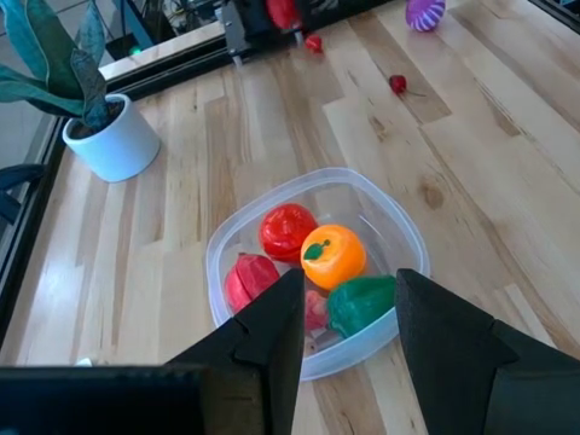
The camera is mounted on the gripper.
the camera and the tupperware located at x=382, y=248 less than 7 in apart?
No
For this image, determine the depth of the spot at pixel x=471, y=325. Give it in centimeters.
Approximately 6.9 cm
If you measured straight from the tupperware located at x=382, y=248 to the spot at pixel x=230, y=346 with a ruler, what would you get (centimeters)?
Approximately 29.7 cm
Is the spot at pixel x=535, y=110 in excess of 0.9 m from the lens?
No
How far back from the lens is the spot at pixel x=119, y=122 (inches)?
Approximately 19.9 in
